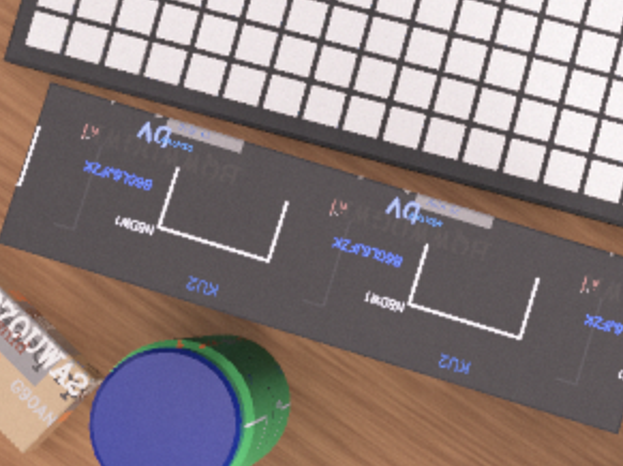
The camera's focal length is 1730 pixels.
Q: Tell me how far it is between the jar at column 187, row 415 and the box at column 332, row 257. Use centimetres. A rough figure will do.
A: about 15cm
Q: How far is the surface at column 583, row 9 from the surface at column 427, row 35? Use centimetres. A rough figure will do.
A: about 7cm
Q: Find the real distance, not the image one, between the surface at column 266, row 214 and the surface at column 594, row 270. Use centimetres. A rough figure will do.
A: about 10cm
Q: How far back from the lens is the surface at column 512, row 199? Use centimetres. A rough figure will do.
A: about 80cm
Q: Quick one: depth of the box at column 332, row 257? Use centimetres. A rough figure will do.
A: about 53cm
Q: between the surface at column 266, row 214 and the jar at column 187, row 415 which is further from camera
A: the jar at column 187, row 415
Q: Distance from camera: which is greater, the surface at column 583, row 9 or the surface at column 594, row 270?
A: the surface at column 583, row 9
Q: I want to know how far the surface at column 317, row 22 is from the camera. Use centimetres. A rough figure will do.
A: about 80cm
